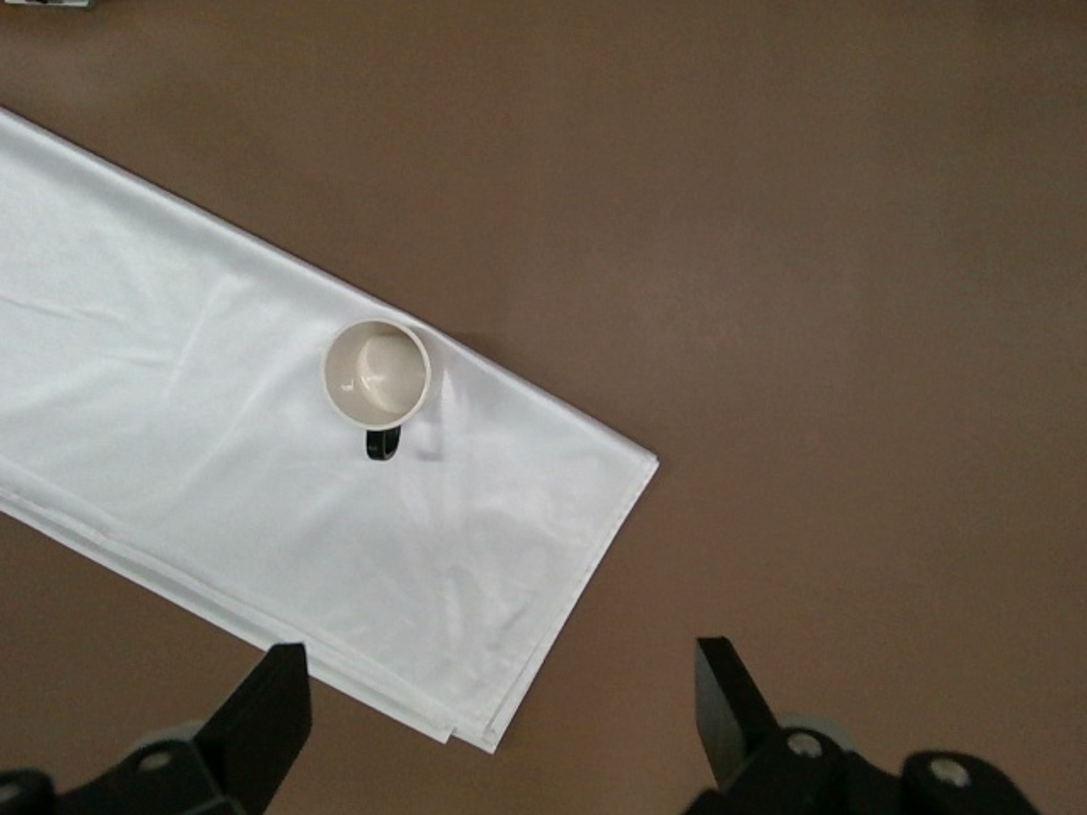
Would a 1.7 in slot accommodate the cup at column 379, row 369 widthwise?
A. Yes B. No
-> B. No
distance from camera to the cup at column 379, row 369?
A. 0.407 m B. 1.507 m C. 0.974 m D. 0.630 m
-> D. 0.630 m
